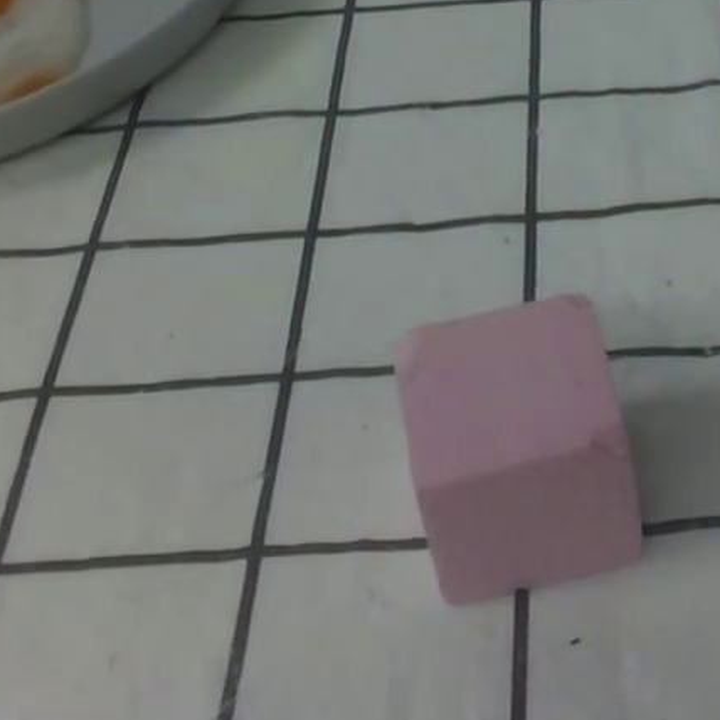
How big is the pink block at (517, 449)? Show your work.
Physical size ≈ 4.7 cm
Endpoints: (486, 313), (548, 582)
Size in the image = √((548 - 486)² + (582 - 313)²) = 276 px
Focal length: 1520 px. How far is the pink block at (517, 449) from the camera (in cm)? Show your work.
Depth = focal length · physical size / size in the image = 1520 · 4.7 / 276 = 25.9 cm
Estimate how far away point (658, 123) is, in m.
0.350
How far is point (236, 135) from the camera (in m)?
0.360
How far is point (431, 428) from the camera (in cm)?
24.6
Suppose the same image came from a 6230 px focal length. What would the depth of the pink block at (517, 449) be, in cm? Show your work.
Depth = focal length · physical size / size in the image = 6230 · 4.7 / 276 = 106.1 cm
